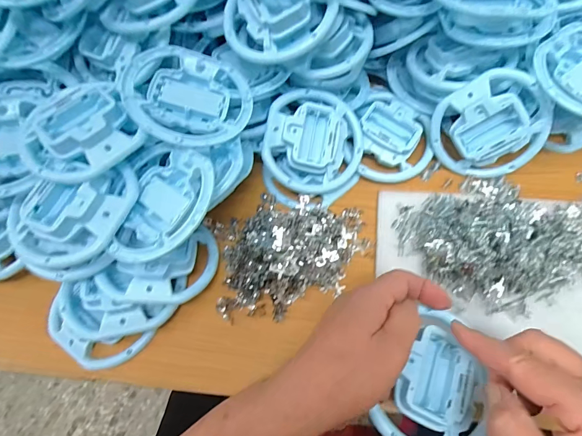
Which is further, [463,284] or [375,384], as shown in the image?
[463,284]

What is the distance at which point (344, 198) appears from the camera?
1.195 feet

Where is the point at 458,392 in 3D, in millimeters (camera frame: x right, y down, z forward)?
(114, 118, 232)

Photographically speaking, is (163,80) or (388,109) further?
(388,109)

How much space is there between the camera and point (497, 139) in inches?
12.76

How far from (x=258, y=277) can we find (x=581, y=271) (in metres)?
0.288

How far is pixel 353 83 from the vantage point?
385mm

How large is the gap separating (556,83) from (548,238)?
13.8cm

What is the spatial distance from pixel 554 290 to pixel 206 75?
1.208 feet

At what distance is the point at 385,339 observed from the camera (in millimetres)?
220

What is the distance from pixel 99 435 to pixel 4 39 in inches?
43.41

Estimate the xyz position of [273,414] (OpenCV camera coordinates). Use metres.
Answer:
(-0.010, 0.117, 0.209)

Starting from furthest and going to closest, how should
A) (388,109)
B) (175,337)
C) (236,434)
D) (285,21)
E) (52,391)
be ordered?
(52,391) → (388,109) → (175,337) → (285,21) → (236,434)

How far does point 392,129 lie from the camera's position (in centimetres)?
36.1

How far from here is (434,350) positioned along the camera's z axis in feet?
0.822

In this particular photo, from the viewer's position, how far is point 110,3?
315 millimetres

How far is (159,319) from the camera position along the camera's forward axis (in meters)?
0.316

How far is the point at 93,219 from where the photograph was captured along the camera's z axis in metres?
0.278

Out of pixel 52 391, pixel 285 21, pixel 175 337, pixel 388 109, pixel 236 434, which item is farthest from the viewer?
pixel 52 391

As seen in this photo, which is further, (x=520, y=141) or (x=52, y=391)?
(x=52, y=391)

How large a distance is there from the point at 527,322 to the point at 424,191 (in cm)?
14.8

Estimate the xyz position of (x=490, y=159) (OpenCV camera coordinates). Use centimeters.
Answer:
(19.7, -5.8, 33.6)

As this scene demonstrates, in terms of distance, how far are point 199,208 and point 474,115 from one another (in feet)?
0.856
